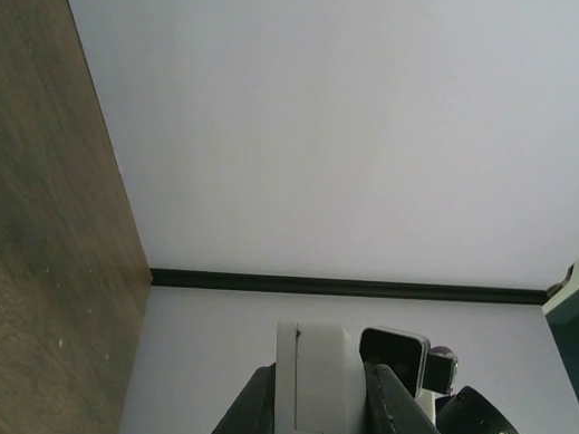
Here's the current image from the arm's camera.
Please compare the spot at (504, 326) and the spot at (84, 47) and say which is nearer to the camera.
spot at (84, 47)
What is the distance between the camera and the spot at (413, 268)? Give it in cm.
96.5
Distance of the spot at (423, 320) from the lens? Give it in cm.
97.9
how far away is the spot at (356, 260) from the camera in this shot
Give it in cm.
94.0
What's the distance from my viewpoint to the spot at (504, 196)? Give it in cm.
77.9
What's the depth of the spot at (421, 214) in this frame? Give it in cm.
81.9
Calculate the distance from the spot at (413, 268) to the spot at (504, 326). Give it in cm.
27.4
